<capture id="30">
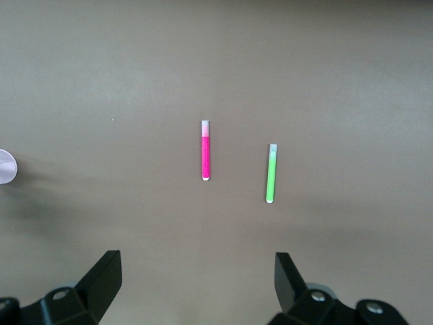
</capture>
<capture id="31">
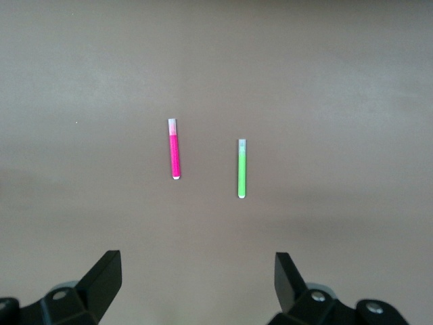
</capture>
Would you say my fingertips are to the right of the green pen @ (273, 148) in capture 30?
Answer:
No
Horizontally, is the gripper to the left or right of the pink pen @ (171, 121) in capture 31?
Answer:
Right
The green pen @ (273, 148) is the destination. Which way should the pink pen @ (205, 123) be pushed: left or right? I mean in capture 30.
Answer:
Right
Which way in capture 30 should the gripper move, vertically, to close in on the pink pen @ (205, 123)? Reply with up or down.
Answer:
Up
